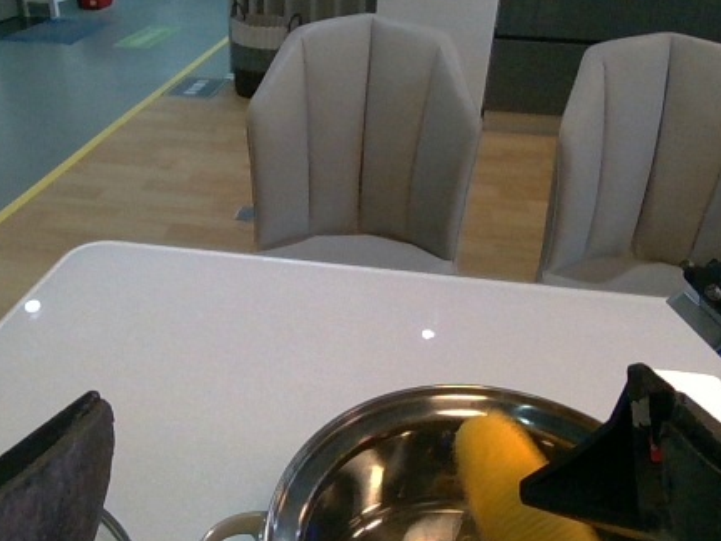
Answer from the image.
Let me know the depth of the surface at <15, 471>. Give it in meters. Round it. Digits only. 0.08
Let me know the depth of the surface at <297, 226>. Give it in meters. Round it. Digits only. 1.50
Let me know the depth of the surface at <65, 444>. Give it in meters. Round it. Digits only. 0.08
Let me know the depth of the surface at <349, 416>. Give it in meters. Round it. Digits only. 0.40
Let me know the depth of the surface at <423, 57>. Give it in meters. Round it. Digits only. 1.39
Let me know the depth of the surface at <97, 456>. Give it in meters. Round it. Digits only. 0.09
